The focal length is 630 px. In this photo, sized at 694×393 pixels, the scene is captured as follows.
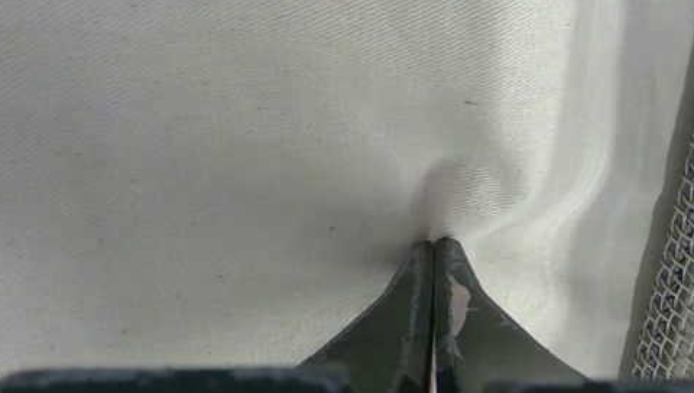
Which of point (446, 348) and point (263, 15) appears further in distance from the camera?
point (263, 15)

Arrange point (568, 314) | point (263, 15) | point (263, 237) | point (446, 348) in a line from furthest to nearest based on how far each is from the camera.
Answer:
point (568, 314)
point (263, 237)
point (263, 15)
point (446, 348)

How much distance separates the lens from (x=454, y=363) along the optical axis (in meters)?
0.08

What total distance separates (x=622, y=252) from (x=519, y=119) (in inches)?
2.58

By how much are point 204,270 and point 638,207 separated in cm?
11.5

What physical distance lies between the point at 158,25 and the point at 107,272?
4.8cm

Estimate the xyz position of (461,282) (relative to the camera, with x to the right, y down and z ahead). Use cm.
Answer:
(2.0, 1.5, 10.8)

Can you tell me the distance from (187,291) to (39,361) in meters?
0.03

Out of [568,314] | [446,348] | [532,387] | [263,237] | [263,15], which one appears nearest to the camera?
[532,387]

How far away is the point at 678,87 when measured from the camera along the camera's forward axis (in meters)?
0.15

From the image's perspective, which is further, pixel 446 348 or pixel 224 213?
pixel 224 213

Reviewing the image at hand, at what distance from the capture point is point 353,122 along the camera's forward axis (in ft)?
0.41

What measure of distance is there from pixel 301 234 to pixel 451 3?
0.06 metres

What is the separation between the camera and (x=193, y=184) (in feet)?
0.40

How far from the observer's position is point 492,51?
0.12 meters

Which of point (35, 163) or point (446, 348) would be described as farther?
point (35, 163)

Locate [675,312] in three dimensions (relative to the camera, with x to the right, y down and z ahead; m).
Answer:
(0.097, 0.035, 0.173)

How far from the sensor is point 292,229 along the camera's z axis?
0.13m

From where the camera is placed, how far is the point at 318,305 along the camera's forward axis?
5.69 inches

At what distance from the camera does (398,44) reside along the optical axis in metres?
0.12

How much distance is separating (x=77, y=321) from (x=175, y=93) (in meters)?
0.05

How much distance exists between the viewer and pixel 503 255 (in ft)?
0.51

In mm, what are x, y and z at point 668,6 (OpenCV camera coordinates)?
(76, -45, 137)
